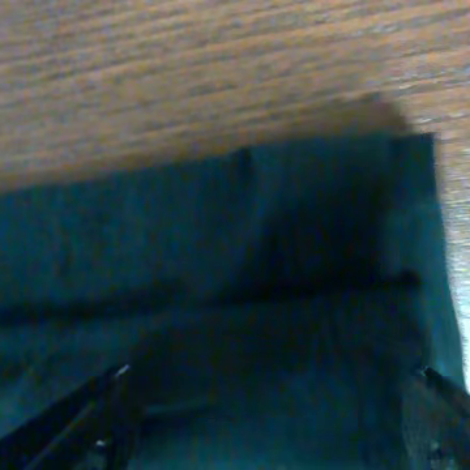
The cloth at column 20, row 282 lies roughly 7cm from the fingertips.
